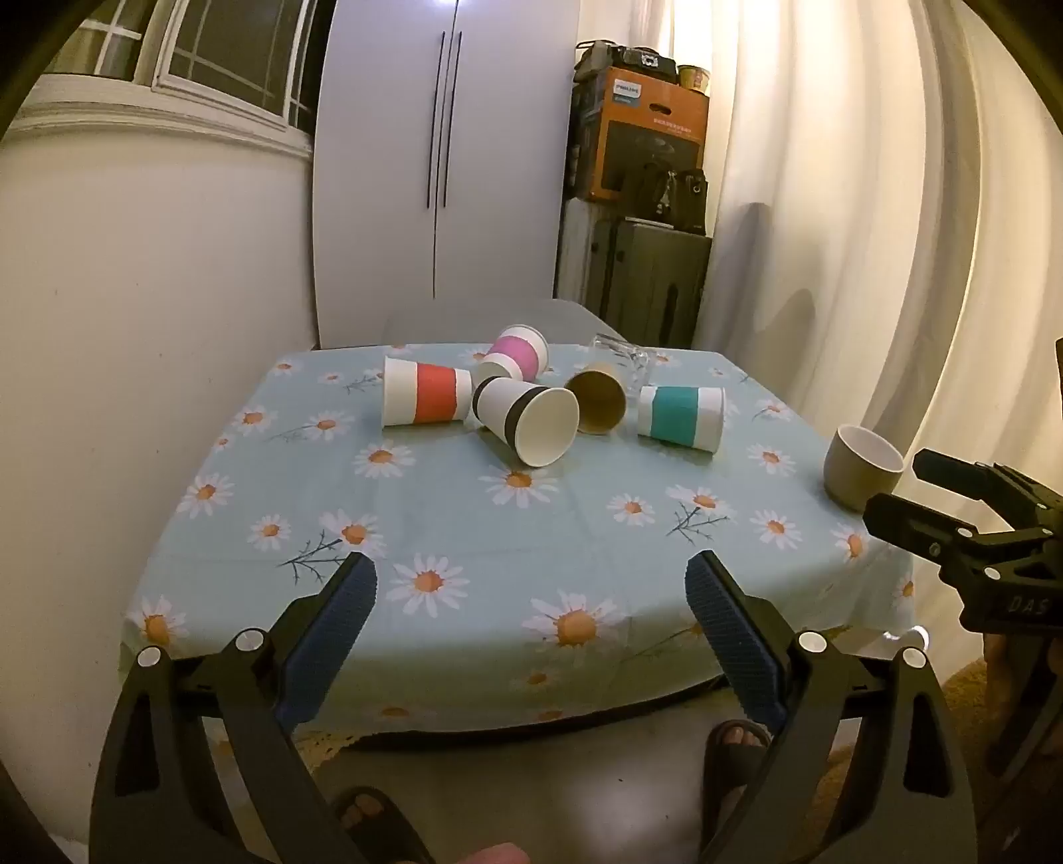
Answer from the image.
<question>Would the NumPy slice img[:, :img.shape[1] // 2] include the plain brown cup located at (862, 466)?</question>
<answer>no</answer>
<question>After the wrist spins the camera half a turn around its viewing axis, where would the plain brown cup located at (862, 466) be relative to the teal-banded cup located at (681, 415): left or right?</question>
<answer>left</answer>
